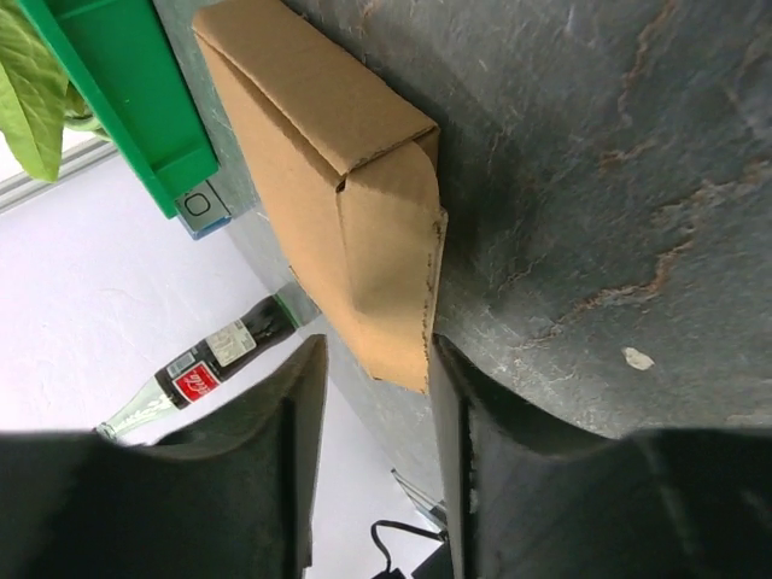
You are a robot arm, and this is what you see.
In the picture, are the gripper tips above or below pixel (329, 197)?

Below.

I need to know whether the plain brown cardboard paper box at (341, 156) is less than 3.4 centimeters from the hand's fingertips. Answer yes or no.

No.

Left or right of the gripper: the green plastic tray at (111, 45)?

Left.

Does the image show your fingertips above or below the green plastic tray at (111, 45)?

Below.

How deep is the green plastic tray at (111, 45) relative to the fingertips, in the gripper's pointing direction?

About 0.202 meters.

